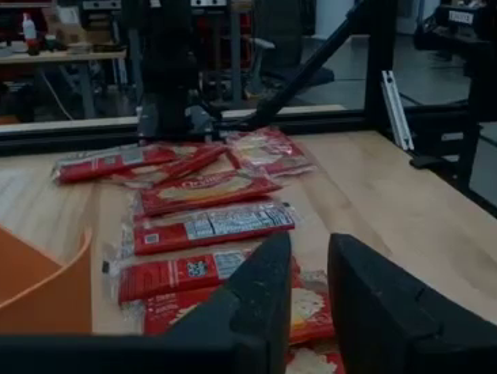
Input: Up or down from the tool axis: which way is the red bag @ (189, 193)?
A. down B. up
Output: A.
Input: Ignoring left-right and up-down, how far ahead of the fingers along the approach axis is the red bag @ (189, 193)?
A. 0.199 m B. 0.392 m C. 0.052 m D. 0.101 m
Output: B.
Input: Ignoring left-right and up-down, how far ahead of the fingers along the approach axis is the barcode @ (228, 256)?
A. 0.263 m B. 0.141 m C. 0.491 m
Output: A.
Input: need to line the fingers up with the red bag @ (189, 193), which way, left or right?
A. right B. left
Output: B.
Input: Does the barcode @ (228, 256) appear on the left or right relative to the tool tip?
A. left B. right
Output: A.
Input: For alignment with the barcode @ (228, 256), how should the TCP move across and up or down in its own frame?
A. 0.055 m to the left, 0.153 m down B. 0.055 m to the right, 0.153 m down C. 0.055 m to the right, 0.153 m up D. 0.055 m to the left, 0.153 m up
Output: A.
